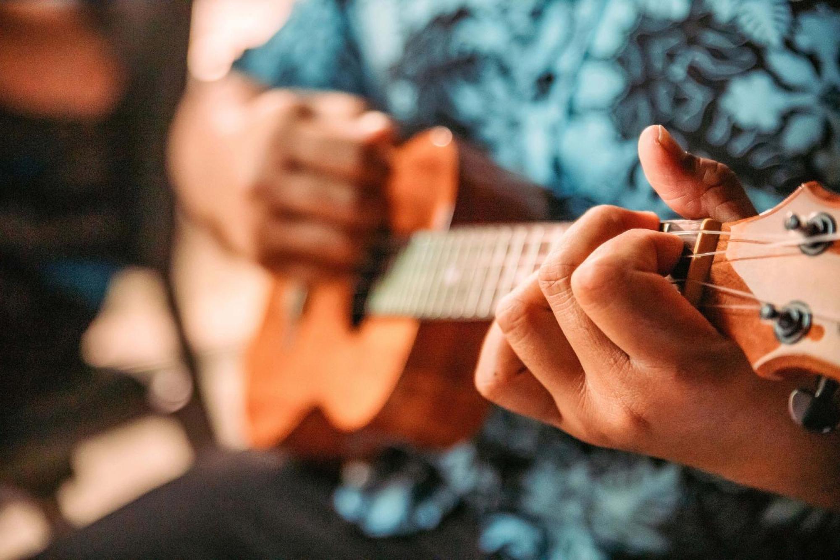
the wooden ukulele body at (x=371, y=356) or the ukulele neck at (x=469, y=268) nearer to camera Comparing how far the wooden ukulele body at (x=371, y=356) and the ukulele neck at (x=469, y=268) are from the camera, the nearer is the ukulele neck.
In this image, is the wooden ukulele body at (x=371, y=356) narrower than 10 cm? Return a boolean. false
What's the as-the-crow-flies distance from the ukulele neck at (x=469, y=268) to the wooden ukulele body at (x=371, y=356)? The wooden ukulele body at (x=371, y=356) lies at a distance from the ukulele neck at (x=469, y=268) of about 0.109 m.
